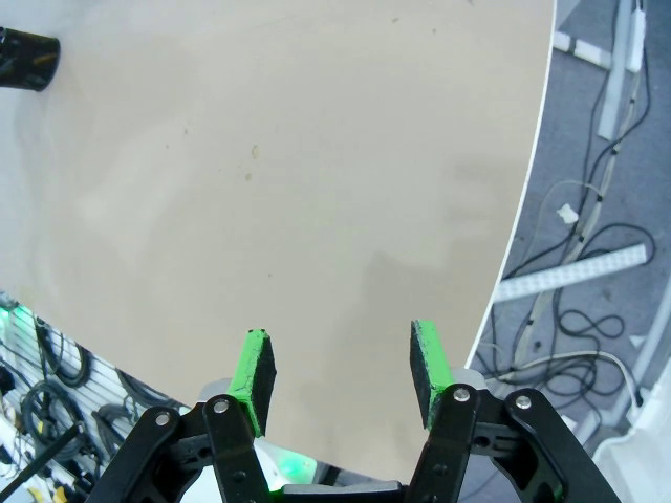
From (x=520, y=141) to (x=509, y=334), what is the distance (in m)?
1.05

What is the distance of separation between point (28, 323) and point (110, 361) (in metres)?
0.48

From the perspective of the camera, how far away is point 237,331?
355 mm

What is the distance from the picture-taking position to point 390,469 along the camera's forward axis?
13.72 inches

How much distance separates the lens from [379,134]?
29.0 cm

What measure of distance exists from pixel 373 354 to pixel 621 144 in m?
1.18

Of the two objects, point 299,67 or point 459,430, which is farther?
point 299,67

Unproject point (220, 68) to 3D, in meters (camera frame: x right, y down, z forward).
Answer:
(-0.106, -0.175, 0.310)

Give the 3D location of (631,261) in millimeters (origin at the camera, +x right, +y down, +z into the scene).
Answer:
(993, 9, 1005)

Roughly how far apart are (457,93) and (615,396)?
1416mm

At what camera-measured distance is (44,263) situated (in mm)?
419

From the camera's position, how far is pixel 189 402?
1.288 feet

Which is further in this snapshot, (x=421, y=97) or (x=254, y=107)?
(x=254, y=107)

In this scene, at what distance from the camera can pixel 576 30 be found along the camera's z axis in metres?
0.91

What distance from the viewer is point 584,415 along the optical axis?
1.13 meters

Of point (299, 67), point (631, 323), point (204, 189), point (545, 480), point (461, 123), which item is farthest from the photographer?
point (631, 323)

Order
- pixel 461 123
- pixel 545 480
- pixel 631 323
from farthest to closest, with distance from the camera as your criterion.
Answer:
pixel 631 323 → pixel 461 123 → pixel 545 480

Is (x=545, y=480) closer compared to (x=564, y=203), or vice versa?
(x=545, y=480)

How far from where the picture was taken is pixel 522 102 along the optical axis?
10.14 inches

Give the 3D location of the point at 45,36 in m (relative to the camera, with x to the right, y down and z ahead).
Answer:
(-0.418, -0.321, 0.359)

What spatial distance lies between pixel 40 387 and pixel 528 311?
1.41 meters

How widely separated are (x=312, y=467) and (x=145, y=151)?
0.50m

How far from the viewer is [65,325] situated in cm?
42.9
